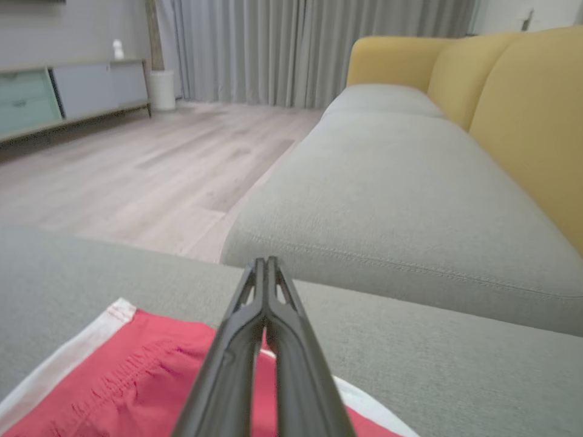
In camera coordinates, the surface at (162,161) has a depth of 171.8 centimeters.
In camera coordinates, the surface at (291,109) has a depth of 330.4 centimeters.
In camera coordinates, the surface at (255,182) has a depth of 150.5 centimeters.
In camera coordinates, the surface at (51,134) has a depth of 218.6 centimeters.
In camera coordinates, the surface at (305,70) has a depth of 326.6 centimeters.
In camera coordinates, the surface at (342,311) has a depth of 28.9 centimeters.
